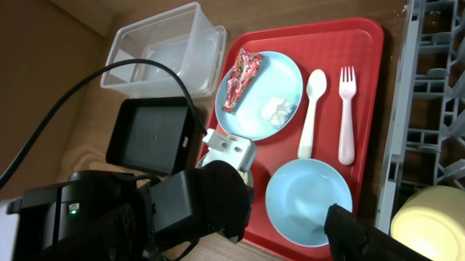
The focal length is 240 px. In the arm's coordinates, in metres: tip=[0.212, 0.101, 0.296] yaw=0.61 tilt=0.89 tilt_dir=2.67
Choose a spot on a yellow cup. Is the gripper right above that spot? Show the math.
Yellow cup: at (429, 222)
Spot straight below the gripper: (334, 213)
Gap right in the image: about 0.091 m
Gap up in the image: about -0.005 m
Image right, in the arm's axes = (cos(yaw), sin(yaw)) = (cos(0.61), sin(0.61)) = (0.820, 0.573)
Image up, in the arm's axes = (-sin(yaw), cos(yaw)) = (-0.573, 0.820)
Move = gap right * image right + gap up * image up = 0.091 * (0.820, 0.573) + (-0.005) * (-0.573, 0.820) = (0.077, 0.048) m
New position = tip + move = (0.212, 0.101) + (0.077, 0.048) = (0.289, 0.149) m
Length of the move = sqrt(0.077^2 + 0.048^2) = 0.091 m
Lined up (within 0.02 m)? 0.091 >= 0.02, so no
